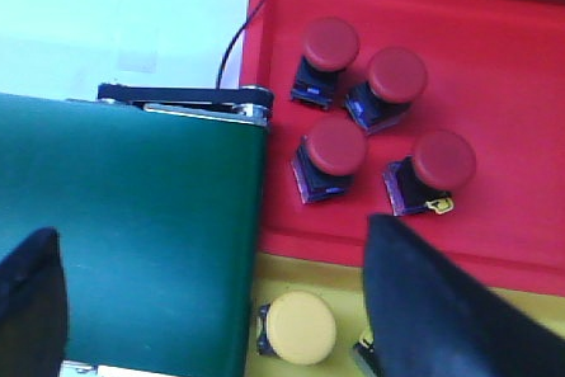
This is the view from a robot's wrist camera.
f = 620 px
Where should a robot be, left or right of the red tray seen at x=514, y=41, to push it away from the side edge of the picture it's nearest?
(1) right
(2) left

(1) right

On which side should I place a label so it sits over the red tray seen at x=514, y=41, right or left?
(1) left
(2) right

(2) right

